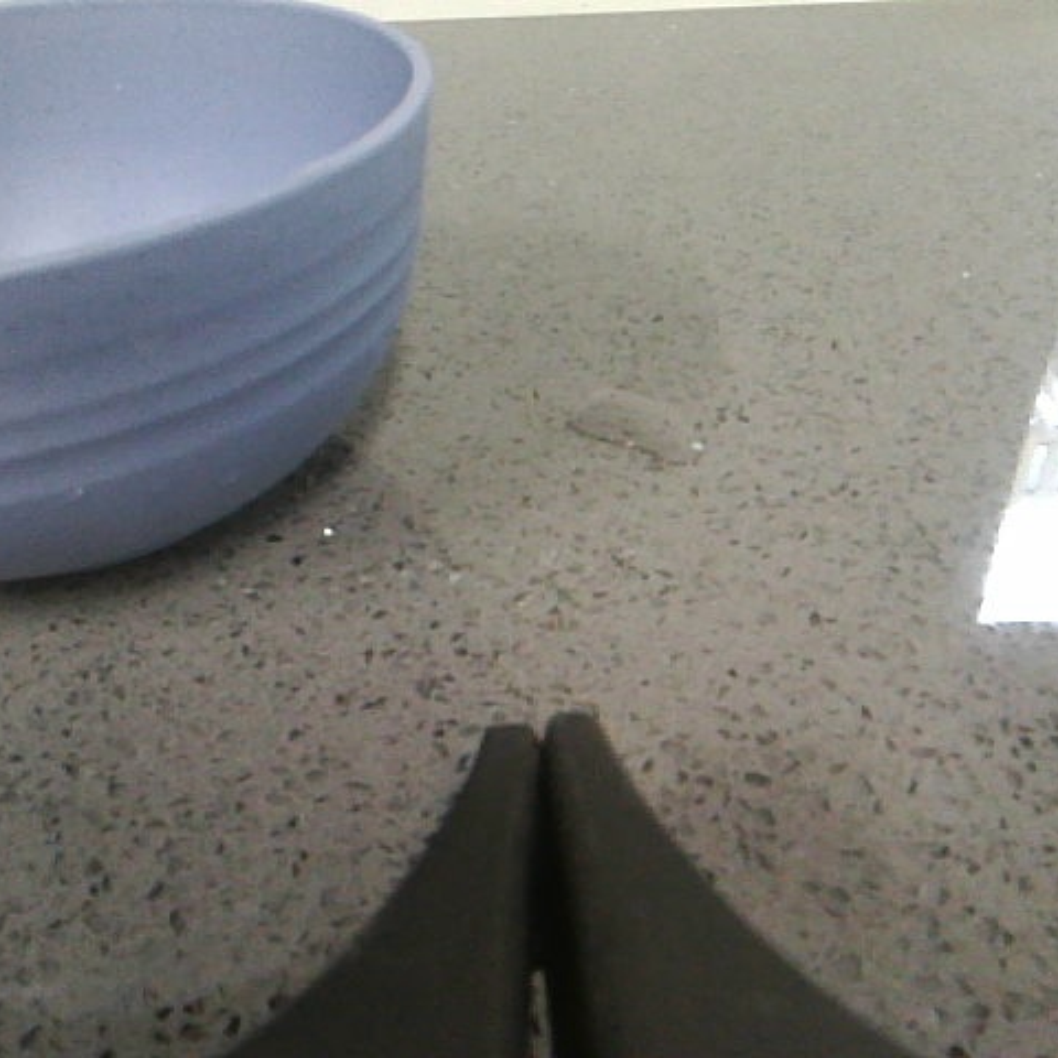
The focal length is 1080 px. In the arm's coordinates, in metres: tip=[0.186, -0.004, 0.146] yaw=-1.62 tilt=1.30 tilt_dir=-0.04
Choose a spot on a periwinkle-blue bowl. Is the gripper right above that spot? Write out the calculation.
Periwinkle-blue bowl: pixel (98, 287)
Where the gripper would land: (570, 957)
Offset right in the picture: about -0.050 m
Offset up in the picture: about 0.046 m
Picture right, in the arm's axes = (cos(yaw), sin(yaw)) = (cos(-1.62), sin(-1.62)) = (-0.049, -0.999)
Picture up, in the arm's axes = (-sin(yaw), cos(yaw)) = (0.999, -0.049)
Move = offset right * picture right + offset up * picture up = -0.050 * (-0.049, -0.999) + 0.046 * (0.999, -0.049) = (0.048, 0.048) m
Goal = tip + move = (0.186, -0.004) + (0.048, 0.048) = (0.234, 0.044) m
Distance to move = sqrt(0.048^2 + 0.048^2) = 0.068 m
Lined up (within 0.02 m)? 0.068 >= 0.02, so no
